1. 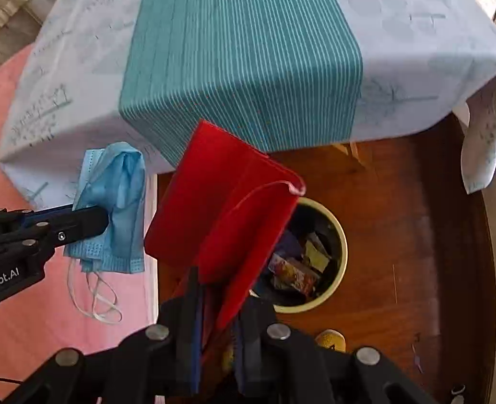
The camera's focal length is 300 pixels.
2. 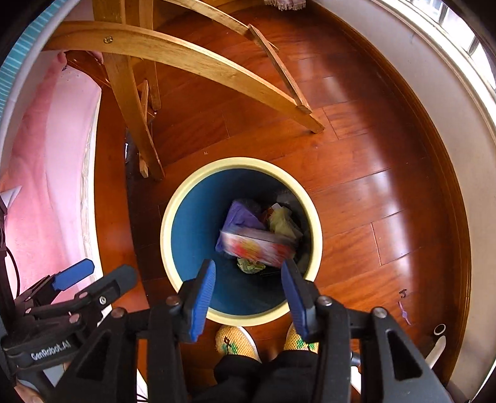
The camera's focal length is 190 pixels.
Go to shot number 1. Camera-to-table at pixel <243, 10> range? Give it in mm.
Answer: 256 mm
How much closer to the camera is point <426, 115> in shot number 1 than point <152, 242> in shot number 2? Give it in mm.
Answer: 287 mm
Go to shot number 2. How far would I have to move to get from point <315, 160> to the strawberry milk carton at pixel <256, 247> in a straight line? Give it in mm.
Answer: 281 mm
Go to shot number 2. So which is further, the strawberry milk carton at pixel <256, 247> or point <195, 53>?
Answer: the strawberry milk carton at pixel <256, 247>
